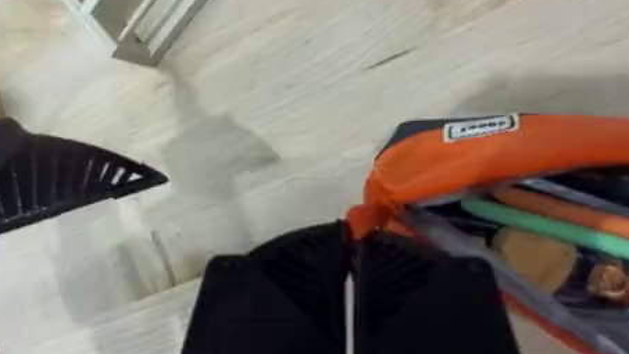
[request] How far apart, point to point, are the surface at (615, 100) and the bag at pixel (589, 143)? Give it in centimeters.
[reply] 8 centimeters
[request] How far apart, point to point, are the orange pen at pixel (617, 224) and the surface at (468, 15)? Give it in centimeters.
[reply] 15 centimeters
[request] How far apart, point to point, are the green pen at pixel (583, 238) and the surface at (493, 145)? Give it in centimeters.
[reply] 7 centimeters
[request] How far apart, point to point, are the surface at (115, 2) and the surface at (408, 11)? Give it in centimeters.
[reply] 21 centimeters
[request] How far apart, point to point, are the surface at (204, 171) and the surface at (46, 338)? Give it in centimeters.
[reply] 21 centimeters
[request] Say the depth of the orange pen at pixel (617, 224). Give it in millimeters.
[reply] 242 millimeters
